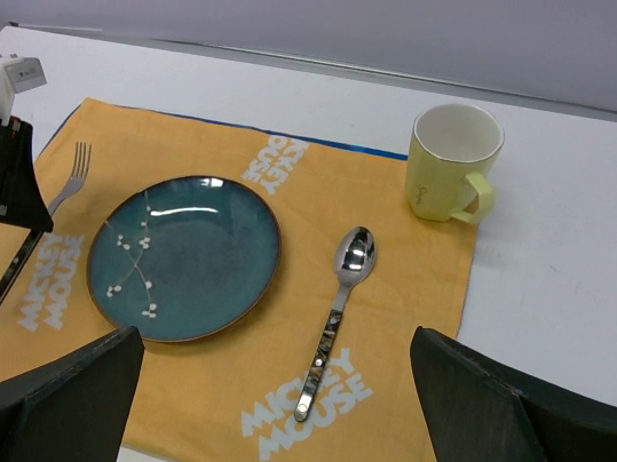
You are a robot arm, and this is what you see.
Query: Should the camera swing left or right to carry the plate seen at <183, 255> away from the centre of the view? Return JSON.
Result: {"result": "right"}
Query: From one position equally far from both, which of the plate seen at <183, 255> or the cup would still fit entirely in the frame at a tighter zoom? Return JSON.
Result: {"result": "the cup"}
Query: A snug case is made for the cup and another for the plate seen at <183, 255>. Which case should the gripper reach for to store the cup, the smaller box or the bigger box? Return JSON.
Result: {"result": "the smaller box"}
Query: To put the cup at the image centre by turning the camera, should the camera turn right or left? Return JSON.
Result: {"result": "right"}
